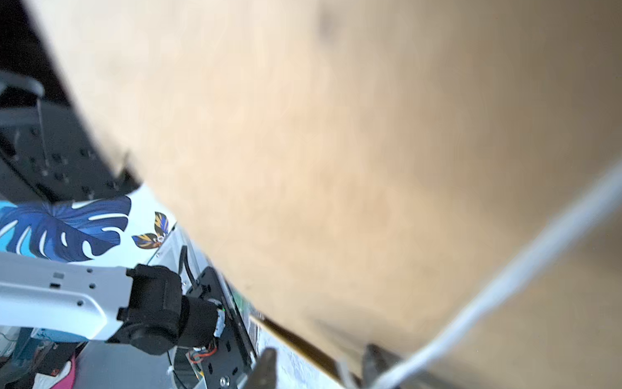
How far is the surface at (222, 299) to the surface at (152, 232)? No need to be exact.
approx. 31 centimeters
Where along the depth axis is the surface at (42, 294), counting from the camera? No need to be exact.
approx. 27 centimeters
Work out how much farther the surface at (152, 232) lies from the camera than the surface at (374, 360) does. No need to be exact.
approx. 56 centimeters
